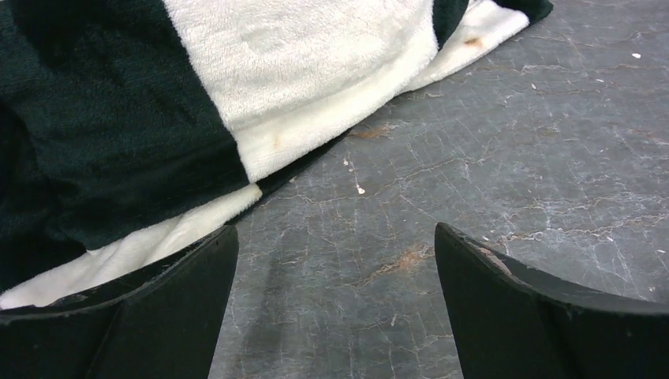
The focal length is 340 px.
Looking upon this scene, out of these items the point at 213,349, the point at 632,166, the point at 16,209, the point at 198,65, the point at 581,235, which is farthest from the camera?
the point at 632,166

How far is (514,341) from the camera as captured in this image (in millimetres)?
82

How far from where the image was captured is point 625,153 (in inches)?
9.72

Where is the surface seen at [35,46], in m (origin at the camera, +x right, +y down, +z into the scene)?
(-0.129, -0.061, 0.144)

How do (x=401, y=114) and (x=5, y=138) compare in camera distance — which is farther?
(x=401, y=114)

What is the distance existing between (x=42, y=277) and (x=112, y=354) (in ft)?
0.544

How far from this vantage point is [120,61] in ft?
0.491

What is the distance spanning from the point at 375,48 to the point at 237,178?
0.114m

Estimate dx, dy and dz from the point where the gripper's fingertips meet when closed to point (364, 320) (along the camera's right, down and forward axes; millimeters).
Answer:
(16, 53, 39)

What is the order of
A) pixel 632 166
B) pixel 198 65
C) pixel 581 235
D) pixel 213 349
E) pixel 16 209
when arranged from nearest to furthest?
pixel 213 349, pixel 198 65, pixel 16 209, pixel 581 235, pixel 632 166

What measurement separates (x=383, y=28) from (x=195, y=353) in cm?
18.6

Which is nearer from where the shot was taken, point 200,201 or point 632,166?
point 200,201

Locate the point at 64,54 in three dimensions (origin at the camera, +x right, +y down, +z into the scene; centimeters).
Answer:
(-11.9, -5.9, 14.6)

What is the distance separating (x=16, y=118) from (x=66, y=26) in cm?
6.4

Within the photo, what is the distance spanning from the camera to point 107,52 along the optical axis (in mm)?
147

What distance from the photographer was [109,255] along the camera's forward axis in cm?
19.0

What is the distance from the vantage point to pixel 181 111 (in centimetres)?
17.2

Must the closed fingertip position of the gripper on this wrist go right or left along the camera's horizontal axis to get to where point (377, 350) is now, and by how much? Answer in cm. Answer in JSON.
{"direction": "right", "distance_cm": 2.2}

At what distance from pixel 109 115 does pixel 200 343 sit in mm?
124

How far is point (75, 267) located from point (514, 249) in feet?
0.839

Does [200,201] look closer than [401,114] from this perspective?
Yes

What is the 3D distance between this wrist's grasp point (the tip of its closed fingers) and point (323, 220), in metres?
0.070

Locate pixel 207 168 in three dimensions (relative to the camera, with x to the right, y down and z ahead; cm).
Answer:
(-7.7, -1.3, 20.0)

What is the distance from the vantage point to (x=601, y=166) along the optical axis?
0.241 metres

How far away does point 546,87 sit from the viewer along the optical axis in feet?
0.921

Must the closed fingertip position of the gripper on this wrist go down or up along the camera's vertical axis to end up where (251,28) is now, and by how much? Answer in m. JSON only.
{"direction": "up", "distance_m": 0.094}

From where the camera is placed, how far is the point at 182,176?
7.72 inches
